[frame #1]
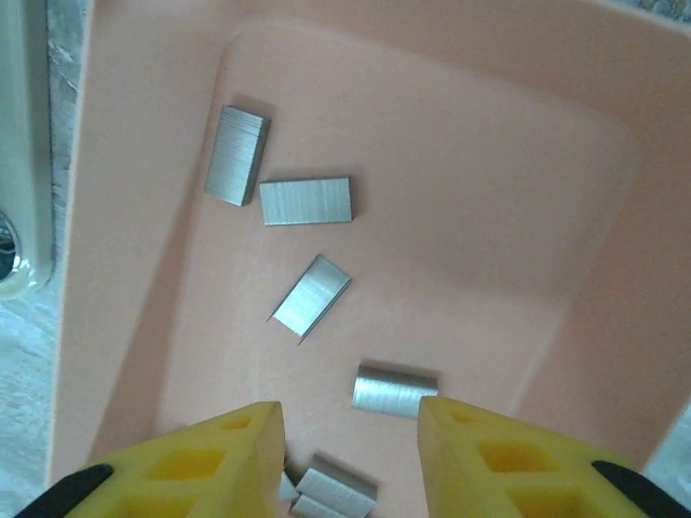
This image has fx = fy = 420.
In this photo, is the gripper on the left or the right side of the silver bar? right
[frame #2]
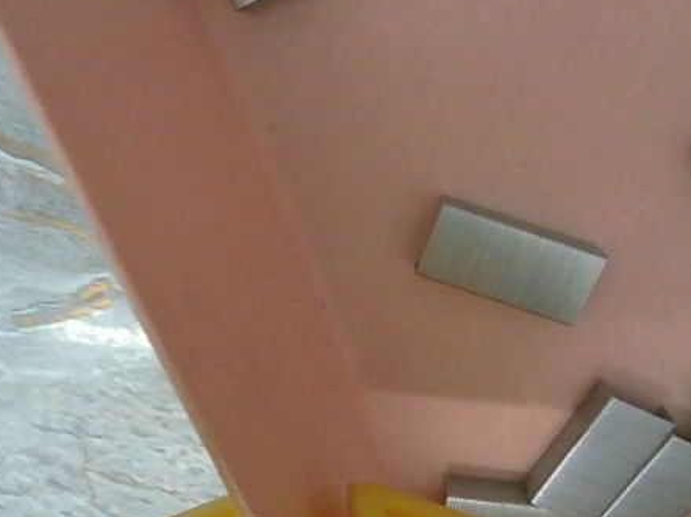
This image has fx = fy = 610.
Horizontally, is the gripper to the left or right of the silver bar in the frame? left
